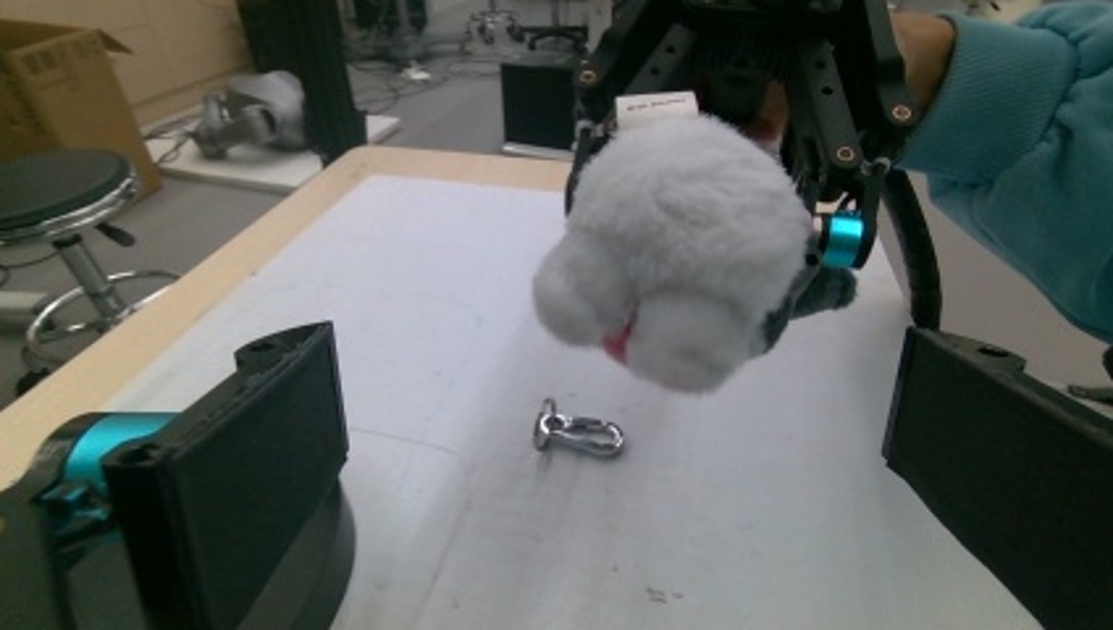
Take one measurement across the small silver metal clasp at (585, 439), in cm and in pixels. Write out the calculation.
Actual size ≈ 5.1 cm
Endpoints: (536, 420), (618, 453)
Size in the image = sqrt((618 - 536)^2 + (453 - 420)^2) = 88 px
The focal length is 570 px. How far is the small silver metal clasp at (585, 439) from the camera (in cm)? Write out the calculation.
Distance = focal length * actual size / size in the image = 570 * 5.1 / 88 = 33.0 cm
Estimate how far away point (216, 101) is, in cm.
218.5
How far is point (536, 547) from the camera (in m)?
0.274
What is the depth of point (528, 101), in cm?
210.3
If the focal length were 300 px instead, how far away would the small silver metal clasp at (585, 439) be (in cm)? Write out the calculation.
Distance = focal length * actual size / size in the image = 300 * 5.1 / 88 = 17.4 cm
